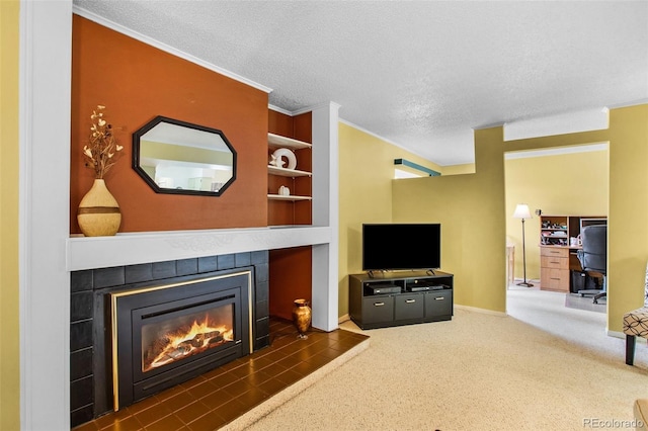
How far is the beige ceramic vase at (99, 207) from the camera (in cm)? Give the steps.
Edges: (99, 178), (99, 236)
Actual span ~ 33.0 cm
Apparent span = 236 - 178 = 58 px
Focal length ~ 320 px
Depth = focal length * actual span / apparent span = 320 * 33.0 / 58 = 182.1 cm
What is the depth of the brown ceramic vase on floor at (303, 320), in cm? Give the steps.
Edges: (302, 298), (302, 338)
Actual span ~ 39.6 cm
Apparent span = 338 - 298 = 40 px
Depth = focal length * actual span / apparent span = 320 * 39.6 / 40 = 316.8 cm
